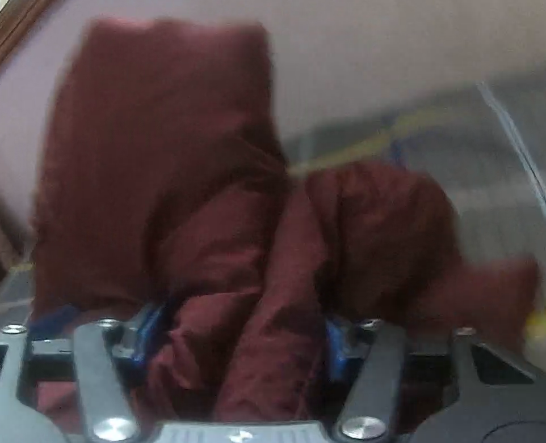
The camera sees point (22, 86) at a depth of 65.6 centimeters.
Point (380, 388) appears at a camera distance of 7.2 centimeters.
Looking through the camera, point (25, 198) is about 86.3 centimeters away.
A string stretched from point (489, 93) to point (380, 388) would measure 42.7 centimeters.
